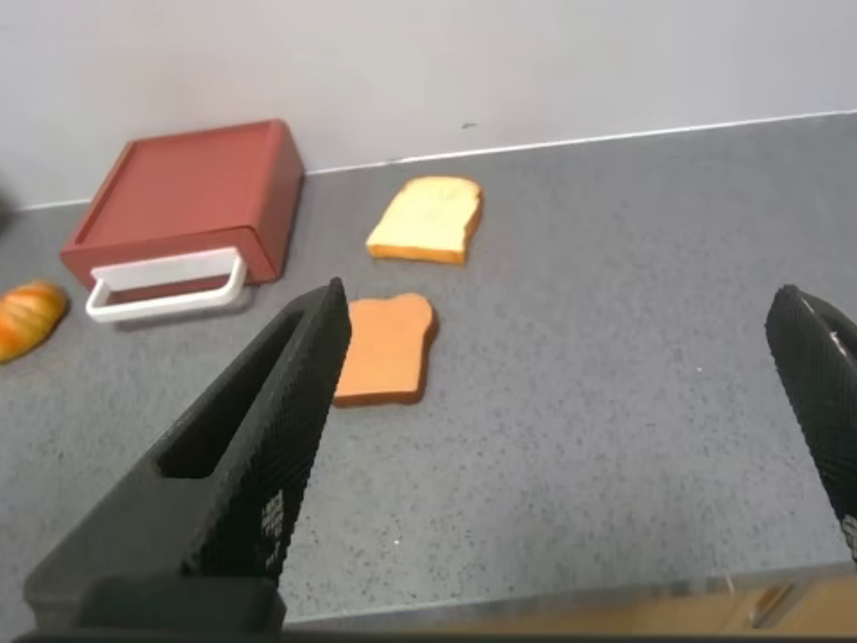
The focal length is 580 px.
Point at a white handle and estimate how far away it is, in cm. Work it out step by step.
Position in the image: (190, 267)
Edges: (89, 297), (245, 274)
Apparent span = sqrt((245 - 89)^2 + (297 - 274)^2) = 158 px
True span: about 15.7 cm
Depth = focal length * true span / apparent span = 580 * 15.7 / 158 = 57.6 cm
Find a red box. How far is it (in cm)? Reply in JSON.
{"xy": [199, 193], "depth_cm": 62.8}
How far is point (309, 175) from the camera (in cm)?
77.1
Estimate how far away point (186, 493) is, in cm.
7.4
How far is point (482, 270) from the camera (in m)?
0.615
